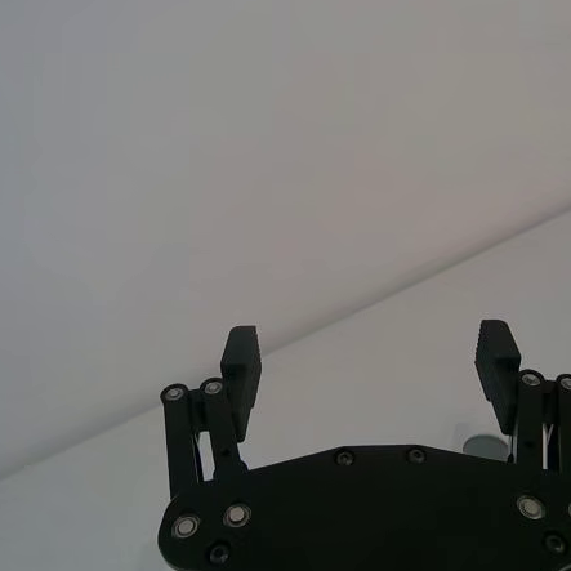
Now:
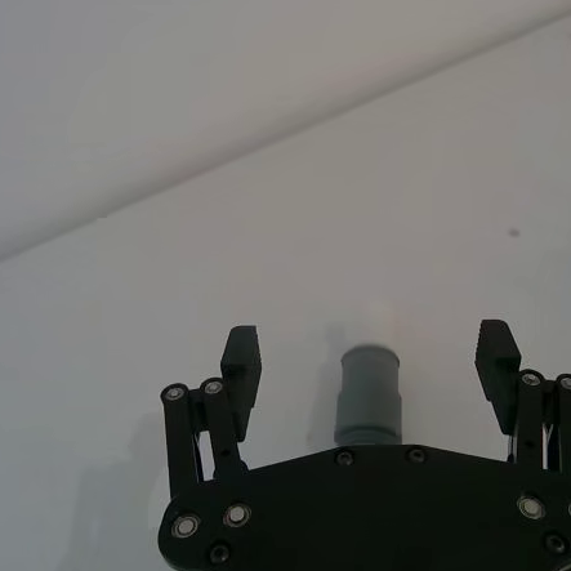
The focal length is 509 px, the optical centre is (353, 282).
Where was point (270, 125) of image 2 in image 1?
[401, 277]
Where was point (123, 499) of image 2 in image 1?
hidden
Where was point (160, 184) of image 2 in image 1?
[319, 327]
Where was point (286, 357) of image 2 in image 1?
hidden
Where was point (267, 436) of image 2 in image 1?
hidden
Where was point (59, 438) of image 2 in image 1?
hidden
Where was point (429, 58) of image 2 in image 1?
[535, 212]
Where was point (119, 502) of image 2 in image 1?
hidden
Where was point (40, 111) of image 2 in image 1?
[243, 279]
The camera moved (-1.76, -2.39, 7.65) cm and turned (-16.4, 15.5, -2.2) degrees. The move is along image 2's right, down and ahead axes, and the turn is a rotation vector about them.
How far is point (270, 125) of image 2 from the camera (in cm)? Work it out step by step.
In image 1: (401, 277)
Lens distortion: small
Without the rotation = (401, 277) rotated by (16.4, -15.5, 2.2) degrees = (263, 124)
Parallax in x = 263 - 270 = -7 px, too small to triangulate
Depth by eye ≈ 40.4 cm
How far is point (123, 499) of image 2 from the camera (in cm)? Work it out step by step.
In image 1: hidden, so can't triangulate
Depth by eye ≈ 20.7 cm
